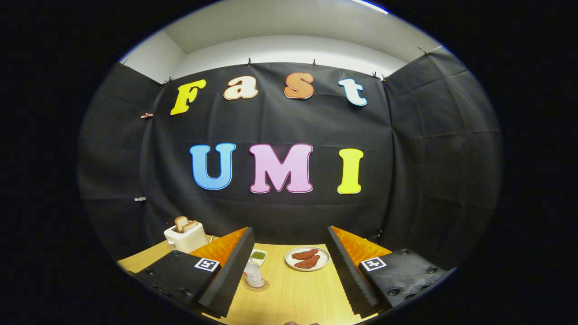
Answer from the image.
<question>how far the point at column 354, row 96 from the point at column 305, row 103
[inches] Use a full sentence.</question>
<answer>Measured point to point, the point at column 354, row 96 and the point at column 305, row 103 are 14.0 inches apart.</answer>
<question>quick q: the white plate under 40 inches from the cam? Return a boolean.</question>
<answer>true</answer>
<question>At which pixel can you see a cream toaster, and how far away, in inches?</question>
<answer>column 185, row 236, 16.9 inches</answer>
